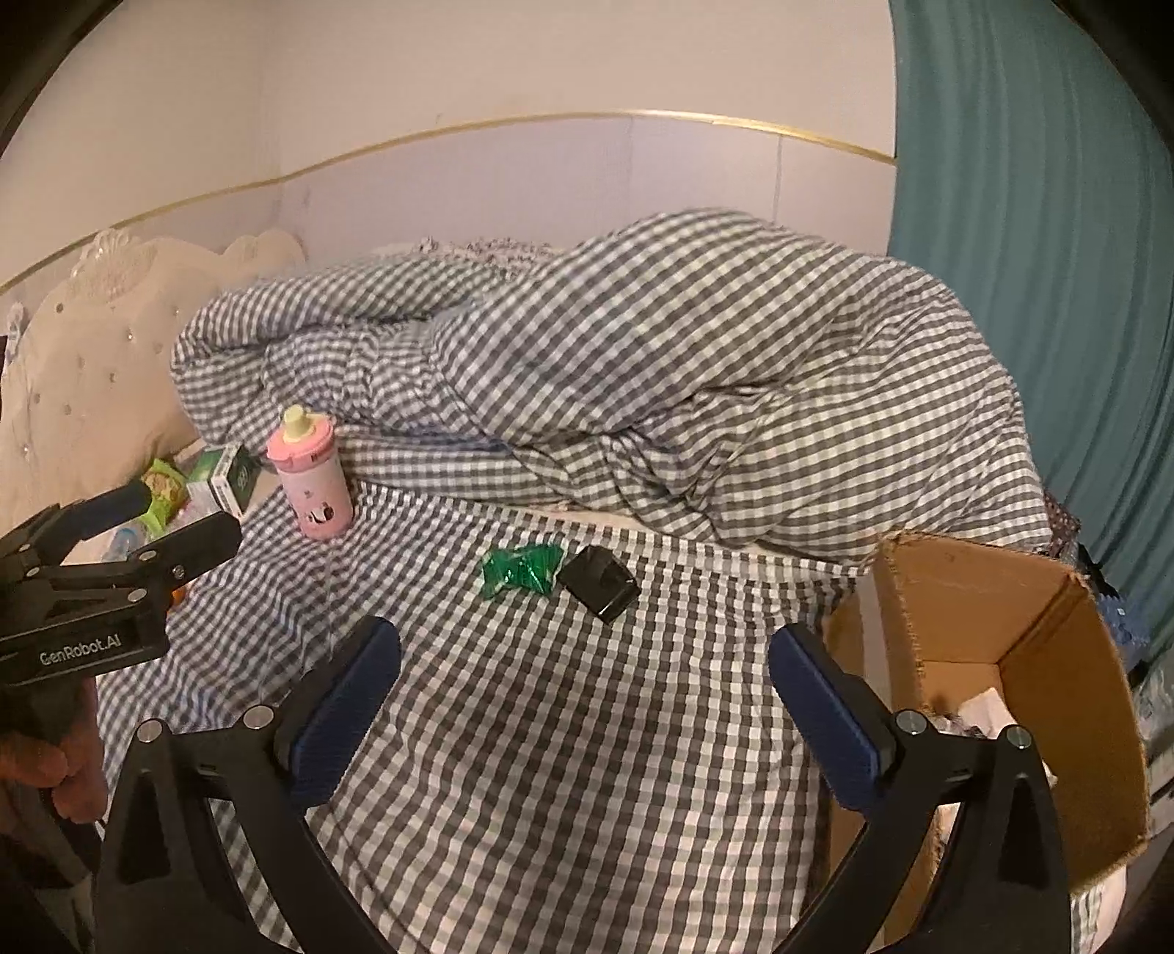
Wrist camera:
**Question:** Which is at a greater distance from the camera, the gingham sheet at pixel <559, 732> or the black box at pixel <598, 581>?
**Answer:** The black box.

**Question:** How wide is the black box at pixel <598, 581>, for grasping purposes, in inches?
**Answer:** 2.7 inches.

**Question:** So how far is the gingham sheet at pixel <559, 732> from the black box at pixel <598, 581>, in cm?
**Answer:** 14.0 centimetres.

